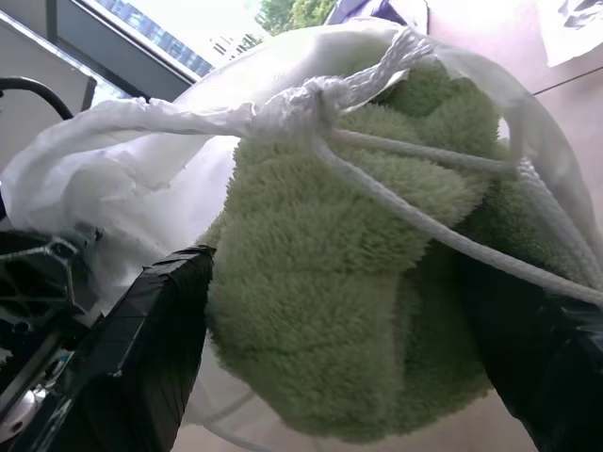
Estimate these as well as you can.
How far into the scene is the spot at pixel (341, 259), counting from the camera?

6.7 cm

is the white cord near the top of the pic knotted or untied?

The white cord is knotted.

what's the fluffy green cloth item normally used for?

It's normally used for drying or wiping things.

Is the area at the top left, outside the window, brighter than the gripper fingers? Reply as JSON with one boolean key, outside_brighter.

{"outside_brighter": true}

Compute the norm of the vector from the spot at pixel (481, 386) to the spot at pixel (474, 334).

1.4 cm

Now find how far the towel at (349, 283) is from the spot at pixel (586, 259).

4.3 cm

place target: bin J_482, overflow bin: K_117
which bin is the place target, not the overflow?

The place target is bin J_482.

